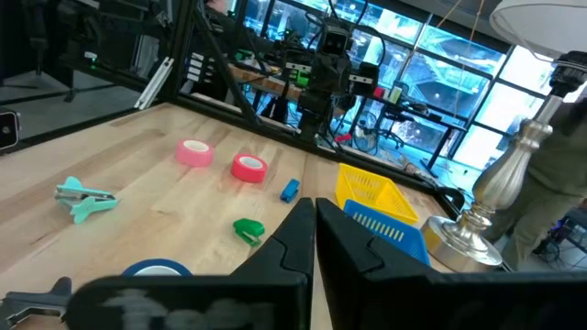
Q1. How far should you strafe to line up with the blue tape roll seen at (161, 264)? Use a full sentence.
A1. Relative to the jaws, the side-to-side position of the blue tape roll seen at (161, 264) is 12.4 centimeters to the left.

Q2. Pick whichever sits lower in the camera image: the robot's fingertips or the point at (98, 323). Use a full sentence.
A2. The point at (98, 323) is lower in the camera image.

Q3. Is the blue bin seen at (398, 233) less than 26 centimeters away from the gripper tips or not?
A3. no

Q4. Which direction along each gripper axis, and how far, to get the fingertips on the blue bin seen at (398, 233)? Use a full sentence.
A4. The fingertips will meet the blue bin seen at (398, 233) after a gripper-frame move of 14.2 centimeters to the right, 18.7 centimeters down and 26.9 centimeters forward.

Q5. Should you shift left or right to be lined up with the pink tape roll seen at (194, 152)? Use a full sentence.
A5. To center on the pink tape roll seen at (194, 152), the arm must translate left.

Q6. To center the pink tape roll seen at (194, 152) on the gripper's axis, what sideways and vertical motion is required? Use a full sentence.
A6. To line the gripper up with the pink tape roll seen at (194, 152) in its own frame, it should move 17.0 centimeters to the left and 9.9 centimeters down.

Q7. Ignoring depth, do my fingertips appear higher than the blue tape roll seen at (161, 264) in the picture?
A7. Yes.

